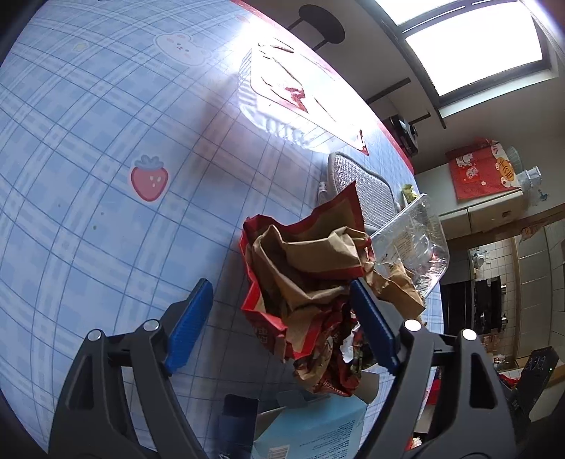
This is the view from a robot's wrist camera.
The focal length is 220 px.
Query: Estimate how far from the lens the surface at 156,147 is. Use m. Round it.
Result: 0.12 m or so.
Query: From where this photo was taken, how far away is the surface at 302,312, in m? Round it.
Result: 0.11 m.
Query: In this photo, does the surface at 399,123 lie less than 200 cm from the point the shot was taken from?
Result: yes
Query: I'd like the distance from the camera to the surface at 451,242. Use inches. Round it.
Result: It's about 63 in away.
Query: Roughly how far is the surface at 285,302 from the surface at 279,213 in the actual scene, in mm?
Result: It's about 77 mm.
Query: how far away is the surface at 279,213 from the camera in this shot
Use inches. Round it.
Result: Maybe 7 in.
